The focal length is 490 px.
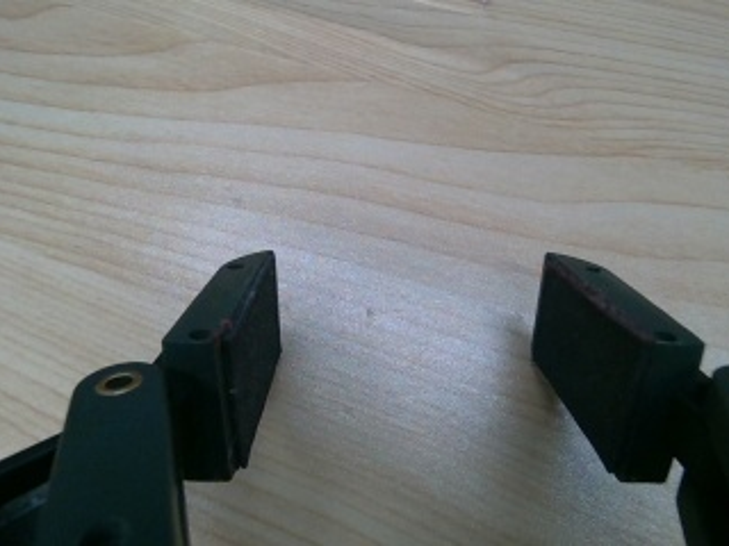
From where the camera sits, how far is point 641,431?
2.62 inches

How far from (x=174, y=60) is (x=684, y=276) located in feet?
0.518

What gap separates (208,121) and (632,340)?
0.124 m

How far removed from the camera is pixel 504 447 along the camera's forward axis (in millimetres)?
99

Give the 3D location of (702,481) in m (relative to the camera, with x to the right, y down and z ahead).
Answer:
(0.042, 0.026, 0.061)

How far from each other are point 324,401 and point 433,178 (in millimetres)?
65

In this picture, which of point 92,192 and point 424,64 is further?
point 424,64

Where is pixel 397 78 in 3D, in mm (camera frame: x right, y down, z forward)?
(10, -60, 150)

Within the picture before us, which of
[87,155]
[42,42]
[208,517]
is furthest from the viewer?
[42,42]

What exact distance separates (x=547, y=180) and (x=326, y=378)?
7.8 centimetres

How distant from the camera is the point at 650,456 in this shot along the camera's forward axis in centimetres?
6.8

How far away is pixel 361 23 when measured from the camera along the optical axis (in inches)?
6.42

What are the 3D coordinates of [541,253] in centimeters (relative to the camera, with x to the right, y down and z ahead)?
(4.3, -0.5, 12.0)

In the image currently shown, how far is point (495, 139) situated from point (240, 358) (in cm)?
10.0

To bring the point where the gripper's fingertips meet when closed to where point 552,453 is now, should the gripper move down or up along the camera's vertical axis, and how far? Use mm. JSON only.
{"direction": "down", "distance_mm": 33}

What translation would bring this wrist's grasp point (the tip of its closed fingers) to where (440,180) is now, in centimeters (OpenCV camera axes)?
(1.2, -2.8, 2.1)

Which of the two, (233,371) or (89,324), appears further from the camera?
(89,324)

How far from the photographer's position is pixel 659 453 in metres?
0.068

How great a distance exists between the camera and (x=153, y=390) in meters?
0.060

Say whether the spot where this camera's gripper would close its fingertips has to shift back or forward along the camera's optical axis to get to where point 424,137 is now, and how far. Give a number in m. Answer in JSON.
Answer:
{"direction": "forward", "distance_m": 0.028}

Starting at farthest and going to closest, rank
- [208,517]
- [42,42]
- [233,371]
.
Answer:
1. [42,42]
2. [208,517]
3. [233,371]

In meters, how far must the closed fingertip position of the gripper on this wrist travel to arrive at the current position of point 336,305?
0.016

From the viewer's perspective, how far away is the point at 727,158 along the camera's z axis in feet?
0.440

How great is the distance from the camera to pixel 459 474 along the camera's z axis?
0.315 feet

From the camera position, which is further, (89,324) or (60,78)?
(60,78)

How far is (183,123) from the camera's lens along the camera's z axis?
5.58 inches

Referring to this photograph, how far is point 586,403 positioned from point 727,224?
82mm
